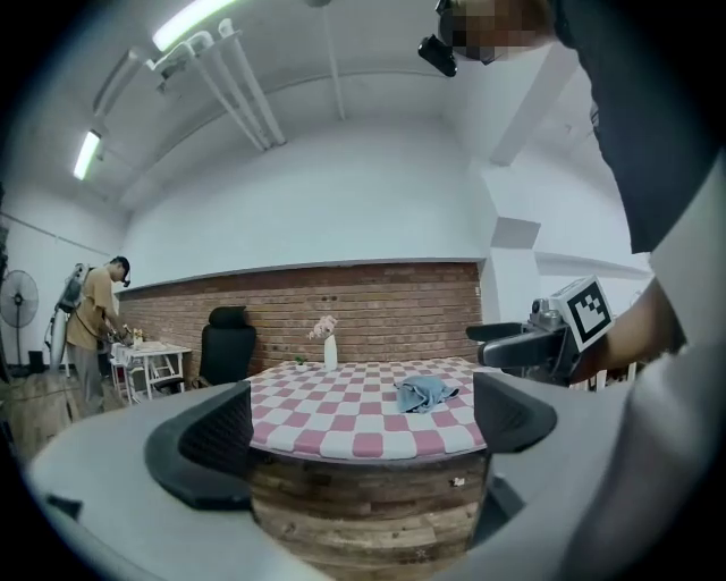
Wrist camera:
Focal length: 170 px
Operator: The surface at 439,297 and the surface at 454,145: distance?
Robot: 146.1 cm
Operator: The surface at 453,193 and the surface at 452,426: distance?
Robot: 143.4 cm
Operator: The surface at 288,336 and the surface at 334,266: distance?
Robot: 61.7 cm
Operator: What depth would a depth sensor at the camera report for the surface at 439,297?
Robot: 114.8 cm
